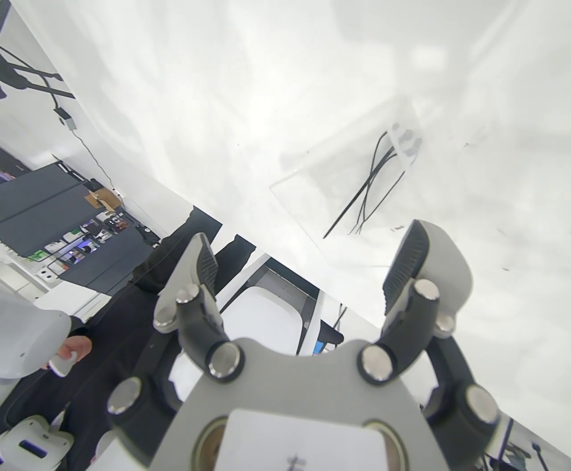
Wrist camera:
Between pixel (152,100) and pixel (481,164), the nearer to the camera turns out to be pixel (481,164).
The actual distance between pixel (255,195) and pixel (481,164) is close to 0.195 meters.
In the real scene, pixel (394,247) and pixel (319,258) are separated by 0.100 meters, point to point.
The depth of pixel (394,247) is 0.177 meters.
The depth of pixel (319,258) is 0.253 meters.
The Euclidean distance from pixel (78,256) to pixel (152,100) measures 4.952 meters.
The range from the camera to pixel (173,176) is 0.305 meters.
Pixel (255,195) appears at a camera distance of 0.231 meters.
